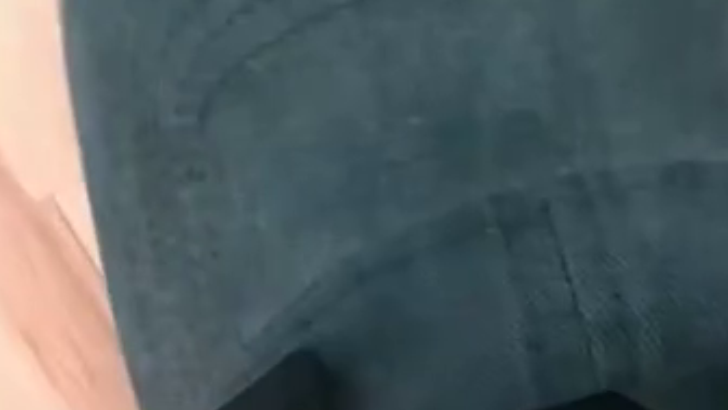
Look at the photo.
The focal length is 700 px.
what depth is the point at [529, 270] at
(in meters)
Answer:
0.093
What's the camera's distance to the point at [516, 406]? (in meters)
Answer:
0.091
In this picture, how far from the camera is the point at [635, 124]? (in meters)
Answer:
0.096
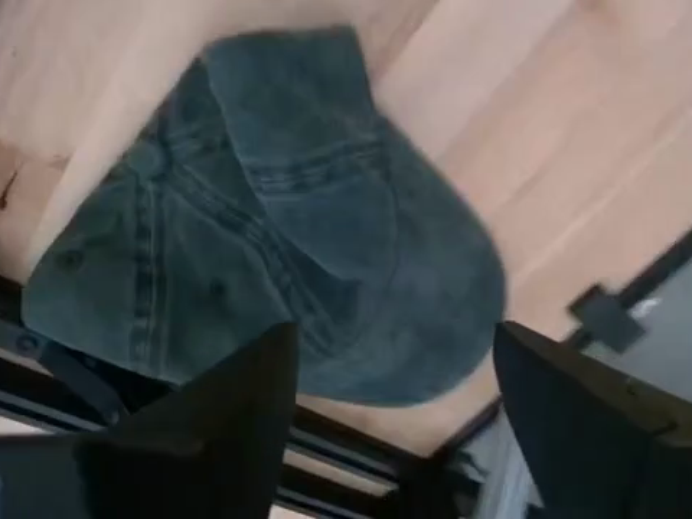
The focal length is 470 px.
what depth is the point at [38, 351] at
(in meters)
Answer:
0.247
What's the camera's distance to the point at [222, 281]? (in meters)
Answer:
0.225
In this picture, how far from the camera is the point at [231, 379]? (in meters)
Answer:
0.076
